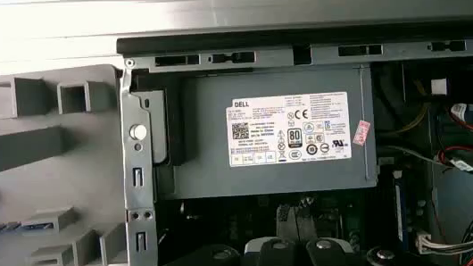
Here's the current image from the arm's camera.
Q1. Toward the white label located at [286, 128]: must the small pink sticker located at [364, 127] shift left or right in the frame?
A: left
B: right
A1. A: left

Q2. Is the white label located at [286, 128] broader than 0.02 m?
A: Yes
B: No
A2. A: Yes

